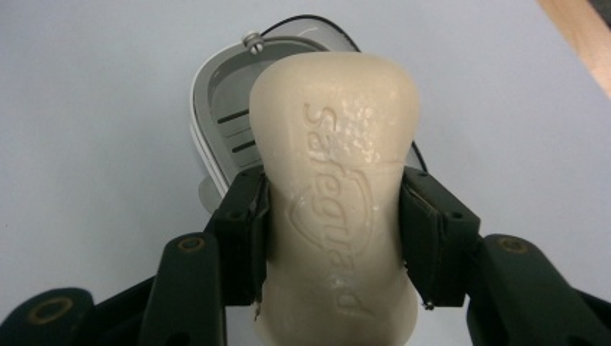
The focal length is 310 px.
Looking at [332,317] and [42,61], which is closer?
[332,317]

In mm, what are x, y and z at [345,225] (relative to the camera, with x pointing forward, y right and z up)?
(79, 10, -13)

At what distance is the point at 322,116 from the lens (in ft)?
0.256

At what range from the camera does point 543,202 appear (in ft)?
0.654

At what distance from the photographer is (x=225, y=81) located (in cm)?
14.6

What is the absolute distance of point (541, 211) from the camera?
198 millimetres

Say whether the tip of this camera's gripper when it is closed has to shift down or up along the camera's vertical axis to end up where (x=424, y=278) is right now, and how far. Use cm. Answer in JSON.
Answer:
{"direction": "down", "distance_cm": 1.9}

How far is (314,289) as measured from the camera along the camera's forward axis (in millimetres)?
80

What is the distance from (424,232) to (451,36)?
0.188 m

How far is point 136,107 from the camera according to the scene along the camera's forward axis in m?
0.193

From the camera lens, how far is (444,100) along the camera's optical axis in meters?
0.206

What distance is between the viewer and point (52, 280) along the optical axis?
17.5 cm

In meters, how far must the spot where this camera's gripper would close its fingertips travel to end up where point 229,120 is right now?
0.061

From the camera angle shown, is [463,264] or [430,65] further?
[430,65]

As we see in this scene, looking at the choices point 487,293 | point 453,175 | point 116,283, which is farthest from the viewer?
point 453,175

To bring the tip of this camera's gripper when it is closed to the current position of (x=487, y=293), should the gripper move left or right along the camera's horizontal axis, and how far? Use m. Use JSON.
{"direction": "right", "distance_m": 0.028}

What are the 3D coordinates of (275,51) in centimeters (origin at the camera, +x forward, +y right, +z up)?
(15.2, -1.4, 5.9)

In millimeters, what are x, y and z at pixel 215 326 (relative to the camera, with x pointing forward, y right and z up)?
(47, -14, -23)

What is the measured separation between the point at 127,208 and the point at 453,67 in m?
0.225

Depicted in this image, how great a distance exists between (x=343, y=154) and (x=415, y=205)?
23mm

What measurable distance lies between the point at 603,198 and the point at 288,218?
9.13 inches

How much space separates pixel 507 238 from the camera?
0.069 metres

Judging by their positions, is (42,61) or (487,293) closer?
(487,293)

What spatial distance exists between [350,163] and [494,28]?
207 mm

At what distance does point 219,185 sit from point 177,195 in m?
0.066

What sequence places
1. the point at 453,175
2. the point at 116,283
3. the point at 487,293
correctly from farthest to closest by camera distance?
the point at 453,175 → the point at 116,283 → the point at 487,293

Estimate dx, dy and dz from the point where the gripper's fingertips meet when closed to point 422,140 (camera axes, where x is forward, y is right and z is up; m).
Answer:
(0.088, 0.067, 0.027)
